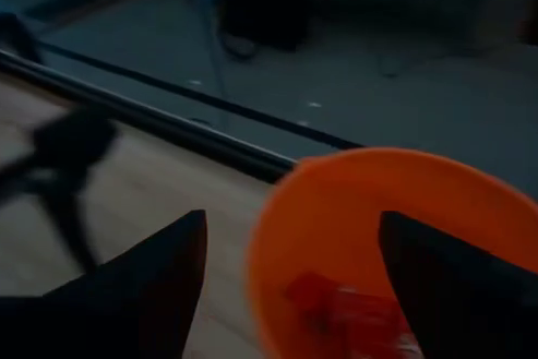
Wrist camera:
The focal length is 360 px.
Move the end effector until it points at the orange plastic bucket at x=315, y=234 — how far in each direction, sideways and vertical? 20 mm to the right; 56 mm down
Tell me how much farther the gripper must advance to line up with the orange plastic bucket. 87 mm
